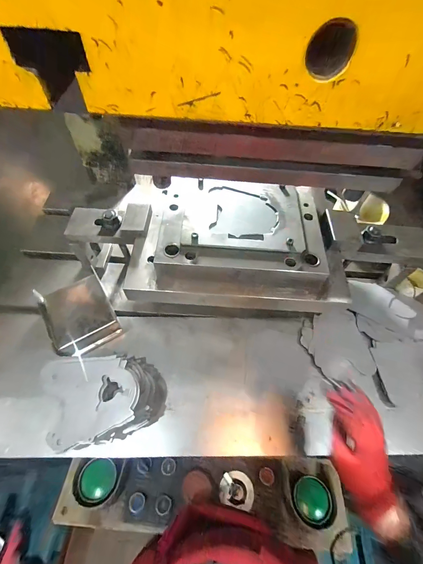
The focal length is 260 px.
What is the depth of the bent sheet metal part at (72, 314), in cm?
59.6
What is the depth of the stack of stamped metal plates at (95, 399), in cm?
47.9
